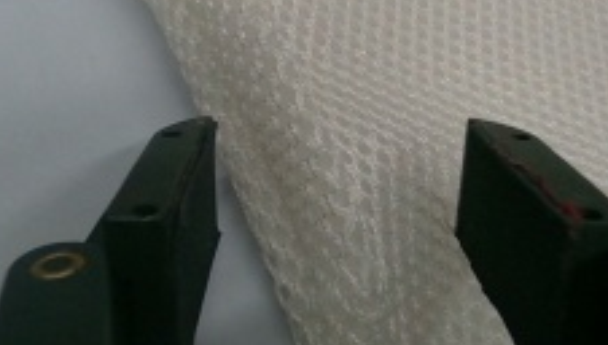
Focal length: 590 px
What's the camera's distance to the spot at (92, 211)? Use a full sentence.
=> The z-distance from the camera to the spot at (92, 211) is 105 mm.
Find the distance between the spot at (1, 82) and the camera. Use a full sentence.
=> The camera is separated from the spot at (1, 82) by 110 mm.
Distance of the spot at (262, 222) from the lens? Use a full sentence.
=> In this image, the depth of the spot at (262, 222) is roughly 97 mm.
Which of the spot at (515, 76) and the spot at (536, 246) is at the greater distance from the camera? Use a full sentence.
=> Of the spot at (515, 76) and the spot at (536, 246), the one with the larger depth is the spot at (515, 76).
